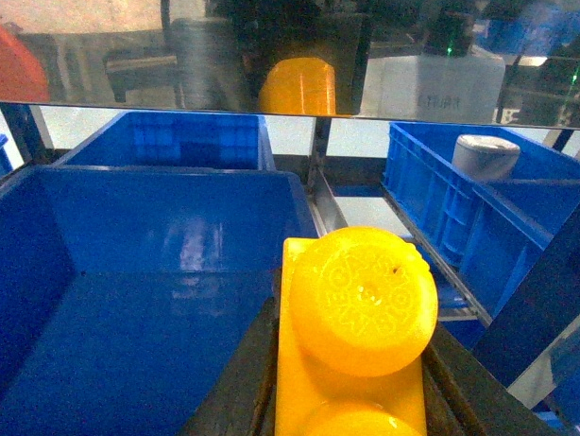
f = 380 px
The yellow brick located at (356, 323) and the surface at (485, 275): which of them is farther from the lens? The surface at (485, 275).
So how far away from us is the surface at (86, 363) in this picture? 0.45 m.
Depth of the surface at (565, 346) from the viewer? 0.21 m.
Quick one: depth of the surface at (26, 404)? 0.40 m.
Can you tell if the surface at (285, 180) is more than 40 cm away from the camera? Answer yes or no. Yes.
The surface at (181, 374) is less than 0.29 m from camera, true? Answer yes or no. No.
